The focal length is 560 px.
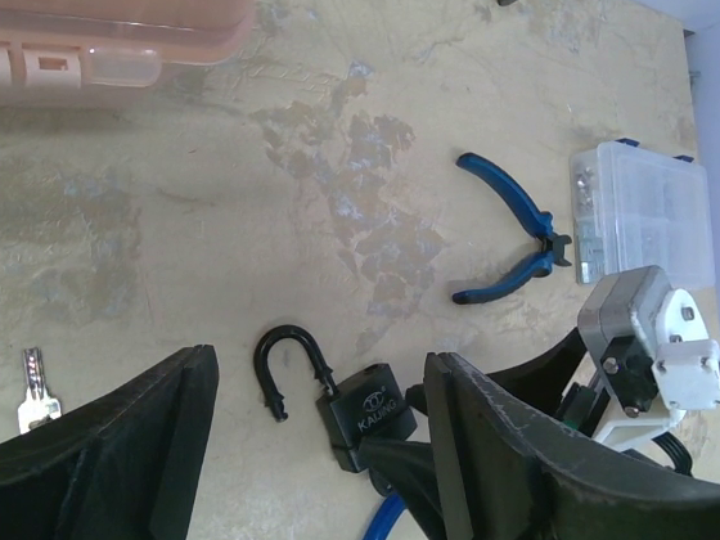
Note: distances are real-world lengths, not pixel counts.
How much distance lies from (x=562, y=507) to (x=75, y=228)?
27.5 cm

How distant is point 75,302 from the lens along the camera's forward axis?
27.2 cm

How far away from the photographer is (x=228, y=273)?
321 mm

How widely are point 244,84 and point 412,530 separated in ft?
1.047

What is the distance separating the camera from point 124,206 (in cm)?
29.0

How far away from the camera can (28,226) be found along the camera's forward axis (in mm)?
262

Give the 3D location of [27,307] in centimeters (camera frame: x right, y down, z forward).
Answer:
(-15.9, 1.8, 25.9)

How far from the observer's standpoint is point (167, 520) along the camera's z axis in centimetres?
10.9

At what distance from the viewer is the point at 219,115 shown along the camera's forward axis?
0.326m

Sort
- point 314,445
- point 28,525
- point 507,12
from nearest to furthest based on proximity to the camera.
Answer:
1. point 28,525
2. point 314,445
3. point 507,12

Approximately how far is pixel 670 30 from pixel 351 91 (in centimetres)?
53.3

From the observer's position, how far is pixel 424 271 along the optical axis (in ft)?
1.360

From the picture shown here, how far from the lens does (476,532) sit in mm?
97

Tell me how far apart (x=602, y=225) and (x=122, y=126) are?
1.337ft

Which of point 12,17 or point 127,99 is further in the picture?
point 127,99

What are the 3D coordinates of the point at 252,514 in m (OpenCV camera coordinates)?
(-0.062, 0.142, 0.319)

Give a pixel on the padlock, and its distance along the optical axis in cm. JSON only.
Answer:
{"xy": [370, 408], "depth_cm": 34.3}

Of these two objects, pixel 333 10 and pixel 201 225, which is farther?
pixel 333 10
